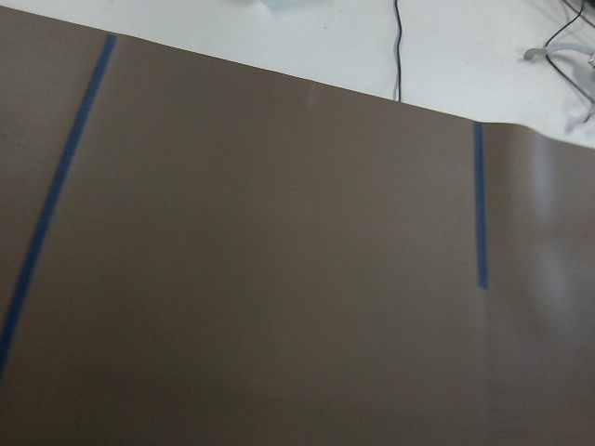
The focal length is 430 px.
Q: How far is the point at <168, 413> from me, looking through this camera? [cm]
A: 33.3cm.
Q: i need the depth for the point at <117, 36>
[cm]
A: 42.7cm.
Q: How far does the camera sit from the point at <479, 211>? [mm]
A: 448mm.
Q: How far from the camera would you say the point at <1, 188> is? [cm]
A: 35.9cm.
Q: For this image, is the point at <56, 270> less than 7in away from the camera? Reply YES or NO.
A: NO.
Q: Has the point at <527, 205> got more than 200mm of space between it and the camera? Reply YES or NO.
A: YES.
